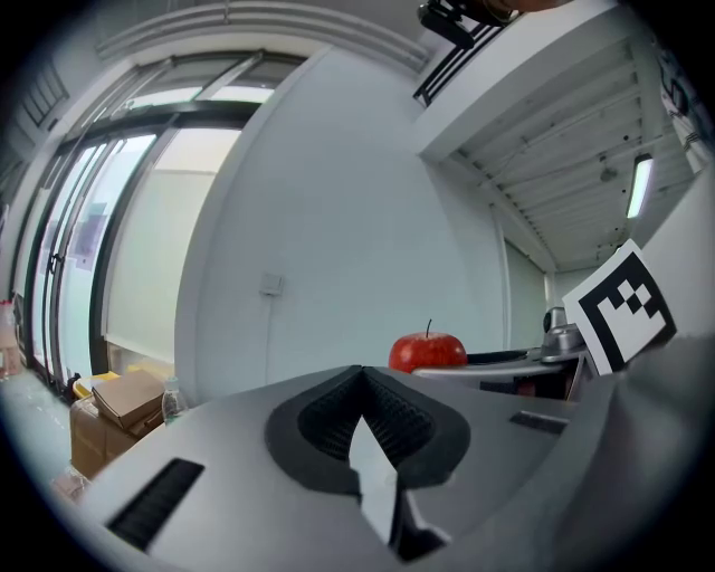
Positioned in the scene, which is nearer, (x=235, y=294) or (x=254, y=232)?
(x=235, y=294)

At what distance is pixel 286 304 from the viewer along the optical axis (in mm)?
625

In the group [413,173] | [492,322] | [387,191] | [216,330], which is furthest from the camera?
[492,322]

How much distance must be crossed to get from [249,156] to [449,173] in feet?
5.01

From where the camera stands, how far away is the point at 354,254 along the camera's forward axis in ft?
2.52

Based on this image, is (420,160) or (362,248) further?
(420,160)

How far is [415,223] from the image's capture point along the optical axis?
95.3 centimetres

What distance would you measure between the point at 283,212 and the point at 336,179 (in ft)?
1.10

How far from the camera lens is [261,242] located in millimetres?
613

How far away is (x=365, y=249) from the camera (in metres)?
0.79

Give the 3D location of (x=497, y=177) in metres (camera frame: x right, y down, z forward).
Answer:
(1.514, -1.165, 1.342)

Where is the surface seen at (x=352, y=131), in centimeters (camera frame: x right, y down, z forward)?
(-4.1, -98.7, 87.0)

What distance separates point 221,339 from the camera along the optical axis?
0.51 metres

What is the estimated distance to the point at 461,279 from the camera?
108.2 centimetres

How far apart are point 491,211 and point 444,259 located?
125.2cm

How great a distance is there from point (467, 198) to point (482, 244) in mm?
450

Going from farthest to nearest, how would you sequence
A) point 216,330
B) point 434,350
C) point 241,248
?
point 241,248 → point 216,330 → point 434,350

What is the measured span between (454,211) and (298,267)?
121.8cm

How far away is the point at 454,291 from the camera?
102.9 centimetres

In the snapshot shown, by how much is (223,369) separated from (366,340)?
59.8 cm

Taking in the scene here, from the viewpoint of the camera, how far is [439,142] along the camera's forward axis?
0.97m

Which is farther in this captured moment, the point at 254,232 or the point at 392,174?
the point at 392,174

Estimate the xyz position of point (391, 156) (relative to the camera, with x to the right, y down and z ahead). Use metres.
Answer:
(0.220, -0.853, 0.966)
